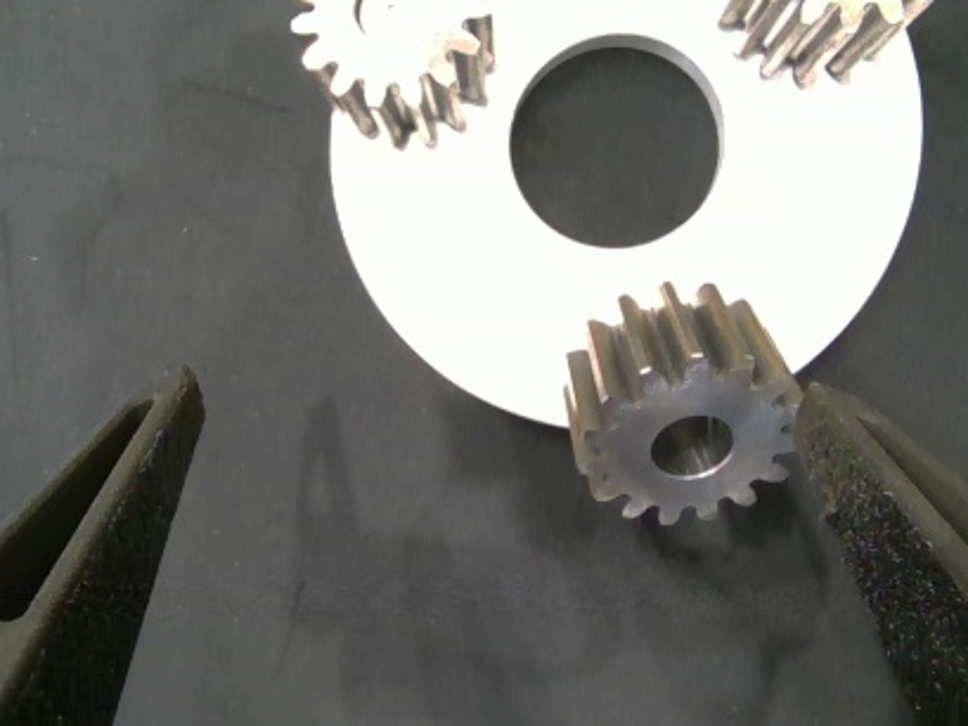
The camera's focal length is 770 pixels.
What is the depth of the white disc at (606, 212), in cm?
18.3
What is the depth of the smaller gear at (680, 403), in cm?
13.9
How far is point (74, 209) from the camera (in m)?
0.202
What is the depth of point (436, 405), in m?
0.195
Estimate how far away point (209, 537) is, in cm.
20.3
